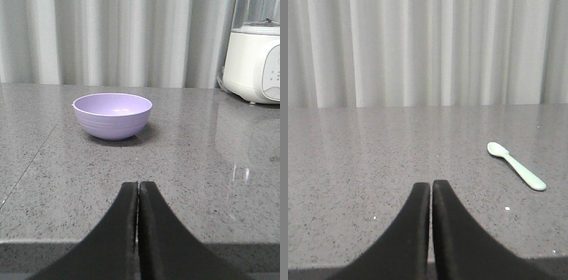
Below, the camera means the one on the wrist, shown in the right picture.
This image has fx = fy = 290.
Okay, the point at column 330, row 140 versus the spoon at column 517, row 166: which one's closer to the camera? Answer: spoon at column 517, row 166
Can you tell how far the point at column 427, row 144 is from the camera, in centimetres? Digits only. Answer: 56.6
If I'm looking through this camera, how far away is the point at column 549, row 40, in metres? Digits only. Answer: 0.865
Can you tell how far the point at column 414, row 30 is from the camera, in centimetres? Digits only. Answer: 82.6
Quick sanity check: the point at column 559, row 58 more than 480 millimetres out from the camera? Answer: yes
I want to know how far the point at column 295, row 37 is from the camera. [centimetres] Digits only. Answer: 85.6
